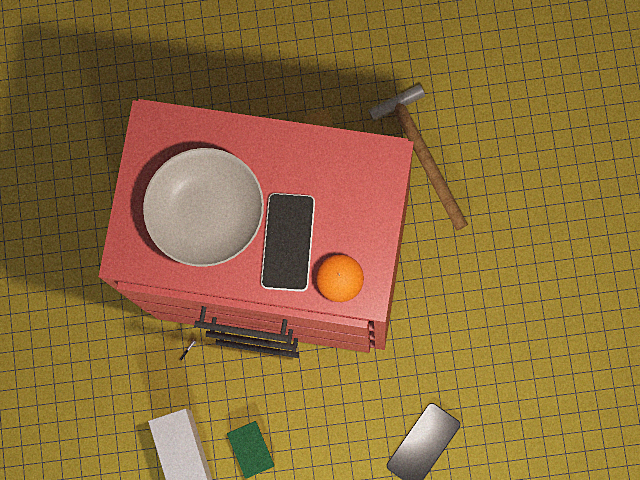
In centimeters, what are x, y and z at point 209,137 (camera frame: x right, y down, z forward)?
(-17.6, -16.3, 215.4)

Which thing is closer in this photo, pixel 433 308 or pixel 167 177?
pixel 167 177

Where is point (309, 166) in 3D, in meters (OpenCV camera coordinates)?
(-0.017, -0.116, 2.138)

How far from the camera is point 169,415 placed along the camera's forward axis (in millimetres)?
2437

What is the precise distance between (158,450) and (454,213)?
0.699 m

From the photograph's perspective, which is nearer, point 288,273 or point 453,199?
point 288,273

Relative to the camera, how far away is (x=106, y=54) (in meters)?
2.648

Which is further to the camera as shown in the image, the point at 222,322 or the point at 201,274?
the point at 222,322

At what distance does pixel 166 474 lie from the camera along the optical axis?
241.8 cm

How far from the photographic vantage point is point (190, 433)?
7.971 feet

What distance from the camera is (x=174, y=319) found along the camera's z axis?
2.482 m

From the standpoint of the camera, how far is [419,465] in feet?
8.107

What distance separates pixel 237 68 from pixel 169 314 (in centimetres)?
52.7

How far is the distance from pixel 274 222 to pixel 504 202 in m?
0.613

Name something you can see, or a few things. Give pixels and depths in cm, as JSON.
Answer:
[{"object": "phone", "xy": [288, 242], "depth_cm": 211.0}, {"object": "sponge", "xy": [251, 449], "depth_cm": 247.4}]

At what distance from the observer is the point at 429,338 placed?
252.0 cm

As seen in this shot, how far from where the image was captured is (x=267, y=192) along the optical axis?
84.01 inches

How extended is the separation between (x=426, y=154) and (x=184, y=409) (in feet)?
2.155
